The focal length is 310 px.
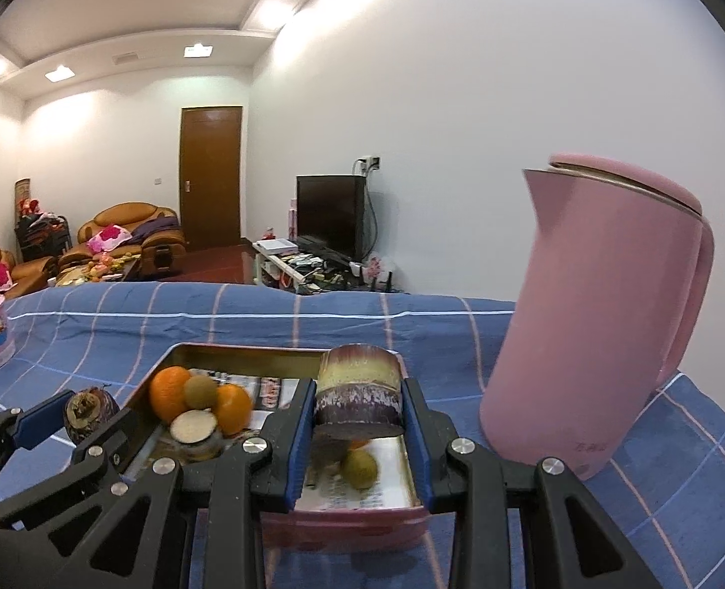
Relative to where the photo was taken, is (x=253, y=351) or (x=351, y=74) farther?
(x=351, y=74)

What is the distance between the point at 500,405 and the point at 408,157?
1.377 meters

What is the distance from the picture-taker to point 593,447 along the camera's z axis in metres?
0.140

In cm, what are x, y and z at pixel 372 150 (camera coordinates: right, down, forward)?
(5.9, -79.7, 157.8)

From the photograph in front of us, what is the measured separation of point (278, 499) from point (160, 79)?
487.5cm

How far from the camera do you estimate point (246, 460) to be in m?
0.066

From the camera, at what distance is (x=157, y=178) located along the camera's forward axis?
325.0 centimetres

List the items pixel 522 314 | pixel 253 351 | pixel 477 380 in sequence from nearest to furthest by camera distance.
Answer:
1. pixel 522 314
2. pixel 253 351
3. pixel 477 380

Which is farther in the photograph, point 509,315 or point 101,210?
point 101,210

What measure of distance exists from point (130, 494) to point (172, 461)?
0.053 ft

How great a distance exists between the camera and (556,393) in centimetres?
15.9

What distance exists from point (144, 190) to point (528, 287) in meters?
4.464

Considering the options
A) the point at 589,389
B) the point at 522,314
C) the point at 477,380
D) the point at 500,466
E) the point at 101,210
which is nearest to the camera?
the point at 500,466

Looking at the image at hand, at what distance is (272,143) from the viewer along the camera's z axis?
9.516ft

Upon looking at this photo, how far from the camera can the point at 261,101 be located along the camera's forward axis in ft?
10.279

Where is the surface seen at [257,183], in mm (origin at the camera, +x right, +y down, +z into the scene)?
(-1288, -1386, 3481)

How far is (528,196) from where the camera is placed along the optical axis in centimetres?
90.8

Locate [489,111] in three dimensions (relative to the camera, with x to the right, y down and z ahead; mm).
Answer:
(482, -698, 949)

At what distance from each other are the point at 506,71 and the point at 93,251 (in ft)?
12.133

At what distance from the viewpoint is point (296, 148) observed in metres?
2.411

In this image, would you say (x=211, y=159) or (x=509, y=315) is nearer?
(x=509, y=315)

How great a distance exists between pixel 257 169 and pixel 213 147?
95.1 cm

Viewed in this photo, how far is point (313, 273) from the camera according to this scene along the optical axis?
160.1 cm
